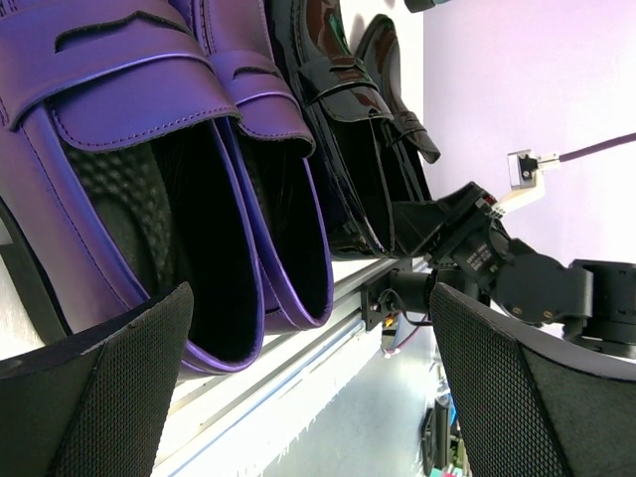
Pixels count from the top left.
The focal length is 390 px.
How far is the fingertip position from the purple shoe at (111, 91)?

104 mm

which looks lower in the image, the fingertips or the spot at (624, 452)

the spot at (624, 452)

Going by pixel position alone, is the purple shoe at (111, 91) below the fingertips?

no

